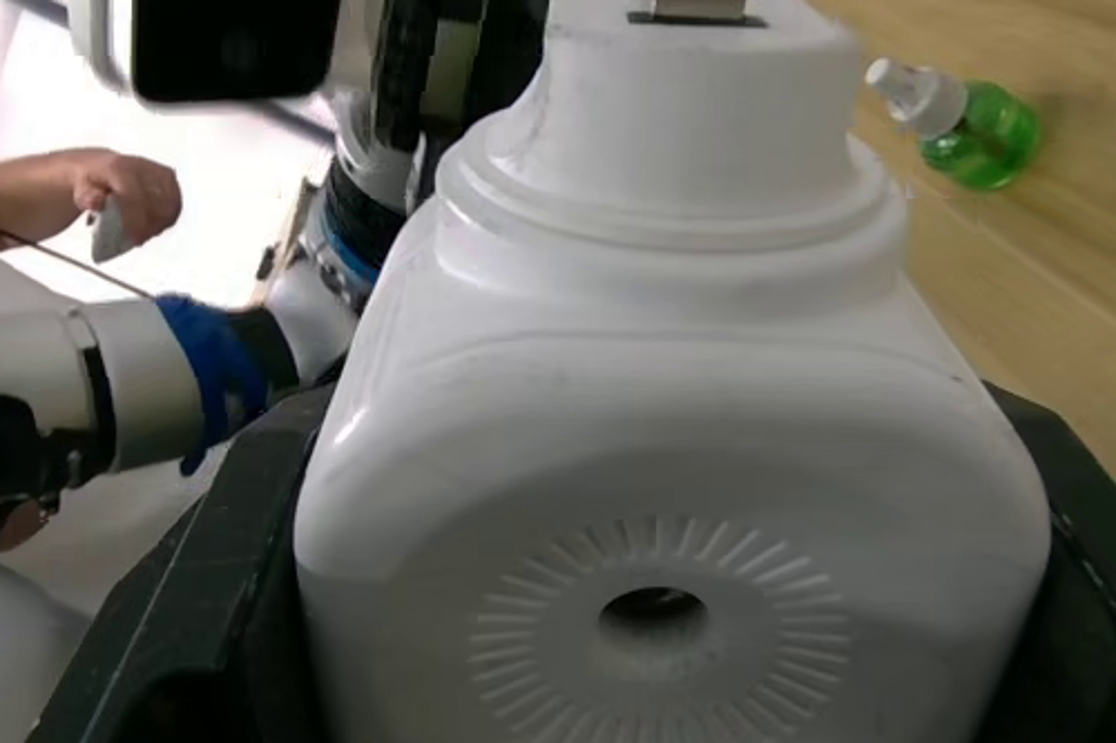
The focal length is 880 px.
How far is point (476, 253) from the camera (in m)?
0.068
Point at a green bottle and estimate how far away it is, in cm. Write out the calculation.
Pixel: (978, 132)
Edges: (927, 162), (966, 84)
Span in the image = sqrt((966 - 927)^2 + (162 - 84)^2) = 87 px
Physical span ≈ 3.7 cm
Distance from the camera = focal length * physical span / span in the image = 880 * 3.7 / 87 = 37.4 cm
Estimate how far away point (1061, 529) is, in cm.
6.6
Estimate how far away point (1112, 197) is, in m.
0.363
